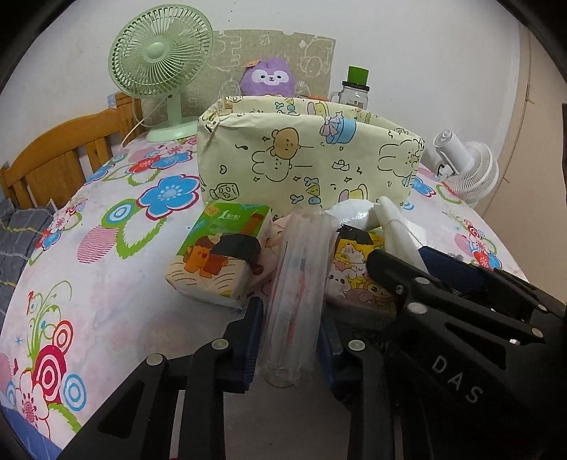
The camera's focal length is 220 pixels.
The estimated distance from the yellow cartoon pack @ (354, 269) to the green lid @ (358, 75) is 20 in.
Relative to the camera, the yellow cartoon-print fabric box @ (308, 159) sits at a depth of 6 in.
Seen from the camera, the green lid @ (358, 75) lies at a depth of 15 in.
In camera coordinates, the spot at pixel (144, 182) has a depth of 10 in.
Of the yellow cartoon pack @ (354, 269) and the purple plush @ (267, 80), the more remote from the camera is the purple plush.
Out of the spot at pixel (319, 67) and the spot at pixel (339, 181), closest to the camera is the spot at pixel (339, 181).
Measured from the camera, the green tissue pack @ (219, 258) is 5 in away.
